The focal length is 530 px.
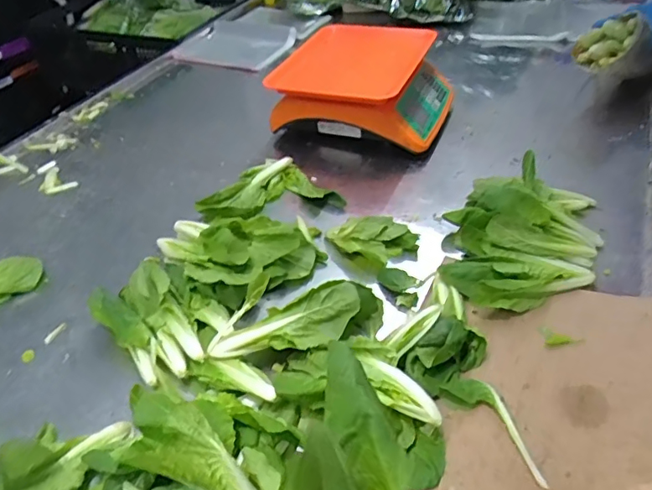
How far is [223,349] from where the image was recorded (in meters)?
0.562

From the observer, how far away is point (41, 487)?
0.458 meters

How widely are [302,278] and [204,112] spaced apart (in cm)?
54.1

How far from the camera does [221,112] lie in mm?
1064

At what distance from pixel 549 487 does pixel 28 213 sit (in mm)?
797

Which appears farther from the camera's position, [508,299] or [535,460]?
[508,299]

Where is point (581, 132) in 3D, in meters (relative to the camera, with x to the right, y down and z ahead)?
(0.444, -0.195, 0.916)

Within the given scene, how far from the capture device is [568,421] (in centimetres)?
50.4

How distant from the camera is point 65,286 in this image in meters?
0.704

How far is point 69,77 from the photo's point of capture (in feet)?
4.915

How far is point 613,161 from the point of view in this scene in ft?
2.741

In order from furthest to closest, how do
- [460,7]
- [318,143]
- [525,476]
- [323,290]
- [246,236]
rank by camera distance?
[460,7] > [318,143] > [246,236] > [323,290] > [525,476]

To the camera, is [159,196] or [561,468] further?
[159,196]

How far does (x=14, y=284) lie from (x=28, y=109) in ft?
3.878

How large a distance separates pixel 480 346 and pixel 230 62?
2.997 feet

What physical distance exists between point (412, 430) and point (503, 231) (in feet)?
0.936

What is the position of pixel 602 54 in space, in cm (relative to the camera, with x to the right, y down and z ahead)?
(47.3, -32.5, 89.8)

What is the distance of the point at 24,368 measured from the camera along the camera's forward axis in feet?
1.974

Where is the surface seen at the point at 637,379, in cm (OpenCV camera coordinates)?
(31.8, 13.7, 53.8)

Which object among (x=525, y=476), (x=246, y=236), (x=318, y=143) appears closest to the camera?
(x=525, y=476)

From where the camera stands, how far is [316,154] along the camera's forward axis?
93.2cm

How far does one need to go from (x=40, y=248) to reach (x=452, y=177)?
24.64 inches

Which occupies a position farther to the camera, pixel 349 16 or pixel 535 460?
pixel 349 16
